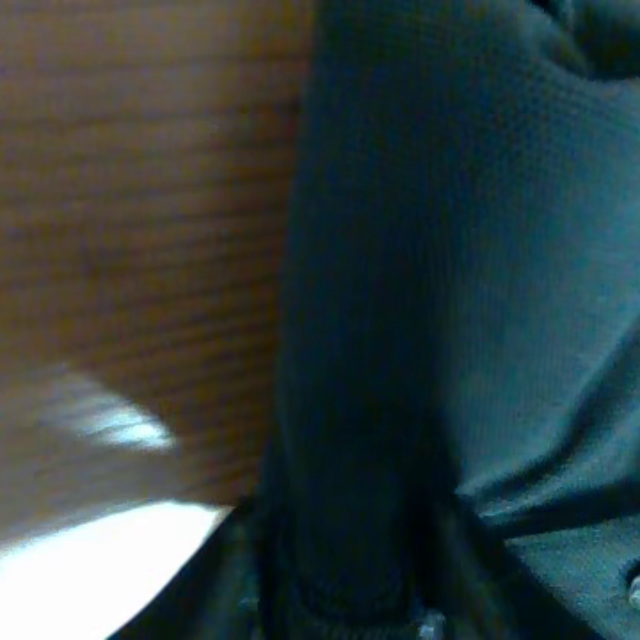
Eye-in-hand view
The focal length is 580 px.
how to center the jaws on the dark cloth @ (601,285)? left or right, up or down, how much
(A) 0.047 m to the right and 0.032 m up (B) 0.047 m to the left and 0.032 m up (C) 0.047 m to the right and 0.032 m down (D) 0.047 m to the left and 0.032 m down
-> A
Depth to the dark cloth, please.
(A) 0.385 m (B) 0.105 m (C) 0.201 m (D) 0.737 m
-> B
